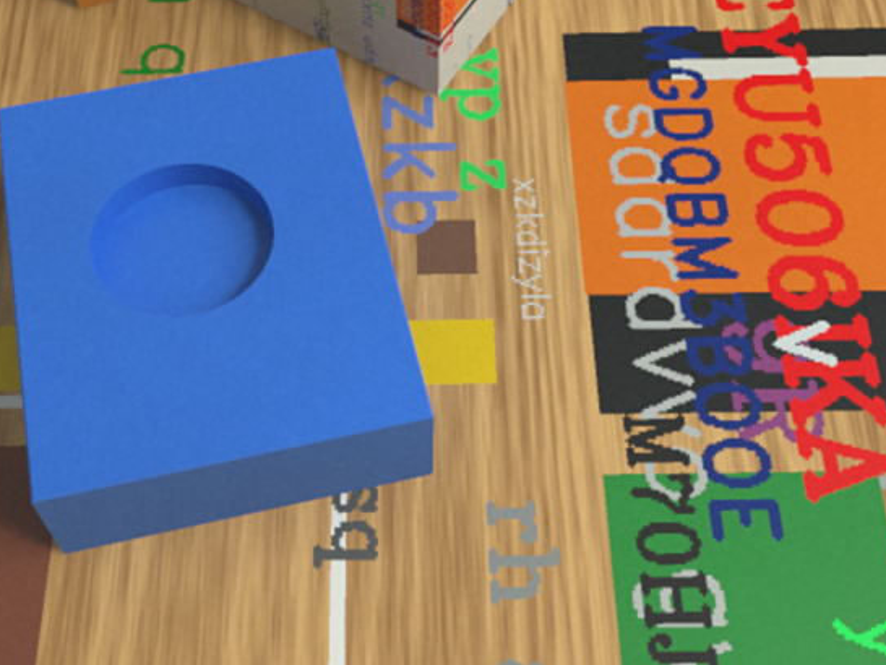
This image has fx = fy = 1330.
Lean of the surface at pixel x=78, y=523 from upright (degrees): 0
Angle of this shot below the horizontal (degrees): 60
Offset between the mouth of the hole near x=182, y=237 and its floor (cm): 0.8
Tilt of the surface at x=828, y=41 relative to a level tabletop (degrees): 0
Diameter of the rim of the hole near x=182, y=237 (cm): 3.9
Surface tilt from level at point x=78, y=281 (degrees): 0
